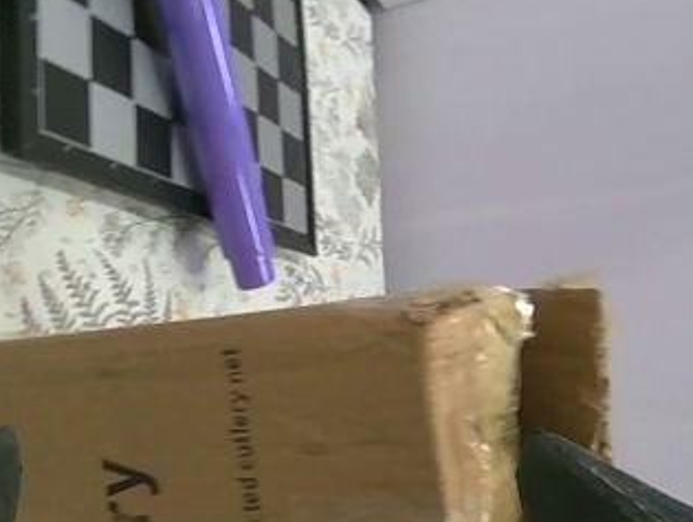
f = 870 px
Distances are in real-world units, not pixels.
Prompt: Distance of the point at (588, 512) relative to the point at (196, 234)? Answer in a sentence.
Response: Measured in 3D, the distance from the point at (196, 234) to the point at (588, 512) is 44.5 cm.

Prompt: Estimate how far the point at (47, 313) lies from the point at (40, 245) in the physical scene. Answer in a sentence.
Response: Going straight from the point at (40, 245) to the point at (47, 313) covers 3.3 cm.

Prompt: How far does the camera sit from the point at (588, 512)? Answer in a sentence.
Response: Seen from the camera, the point at (588, 512) lies at a depth of 11.9 cm.

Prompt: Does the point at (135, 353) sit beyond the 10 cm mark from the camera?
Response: Yep

